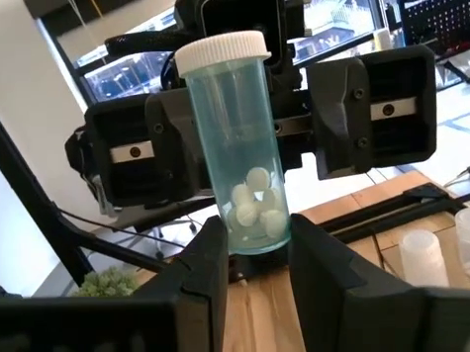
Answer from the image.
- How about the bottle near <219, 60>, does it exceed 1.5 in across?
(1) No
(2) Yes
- 1
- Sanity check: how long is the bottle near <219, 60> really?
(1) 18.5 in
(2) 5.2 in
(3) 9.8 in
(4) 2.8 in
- 4
